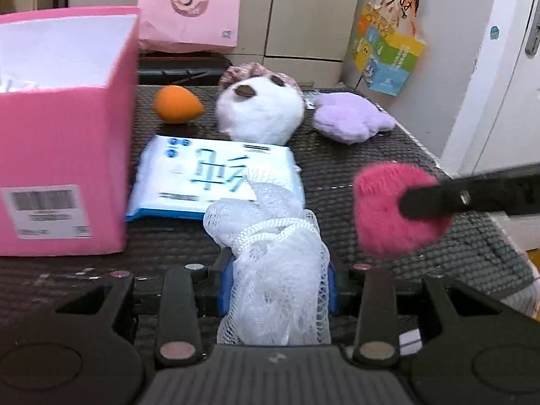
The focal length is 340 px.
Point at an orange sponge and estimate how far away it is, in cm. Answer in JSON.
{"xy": [177, 104], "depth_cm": 32.8}
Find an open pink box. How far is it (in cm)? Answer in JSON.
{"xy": [20, 147], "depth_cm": 13.4}
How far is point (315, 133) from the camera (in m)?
0.373
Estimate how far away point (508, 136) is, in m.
0.834
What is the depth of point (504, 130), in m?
0.818
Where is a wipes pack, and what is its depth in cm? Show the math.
Location: (216, 176)
Edge pixels: (135, 178), (299, 176)
Size in the image = √((299 − 135)² + (178 − 176)²) = 164 px
Actual size ≈ 12.7 cm
Distance = focal length × actual size ÷ size in the image = 340 × 12.7 ÷ 164 = 26.3 cm
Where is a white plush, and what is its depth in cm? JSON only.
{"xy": [259, 110], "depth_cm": 29.4}
